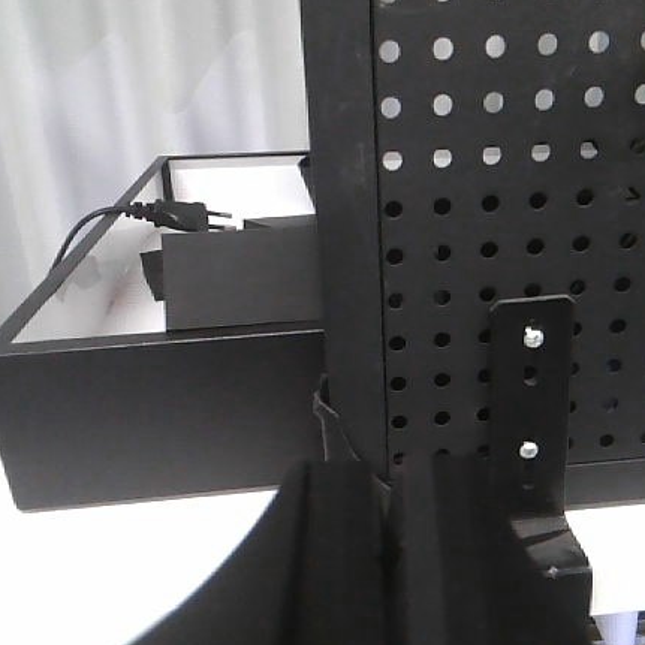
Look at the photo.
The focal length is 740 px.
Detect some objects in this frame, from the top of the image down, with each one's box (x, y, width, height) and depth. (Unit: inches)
1. black rectangular box: [162, 218, 160, 113]; 11.7 in
2. black metal bracket: [489, 296, 84, 222]; 10.1 in

